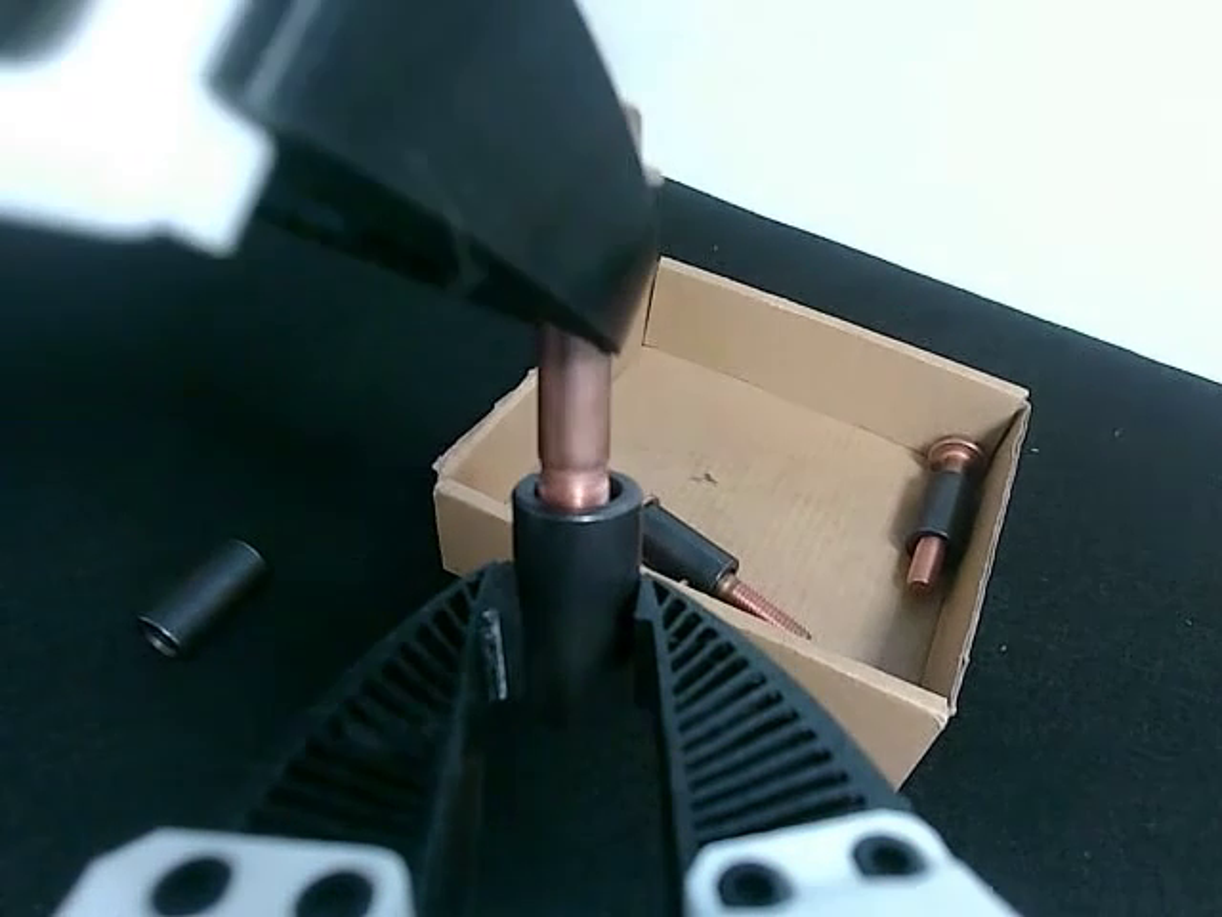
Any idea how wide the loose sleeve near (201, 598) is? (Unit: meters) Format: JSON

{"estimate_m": 0.015}

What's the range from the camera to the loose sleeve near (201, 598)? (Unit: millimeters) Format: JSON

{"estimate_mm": 250}

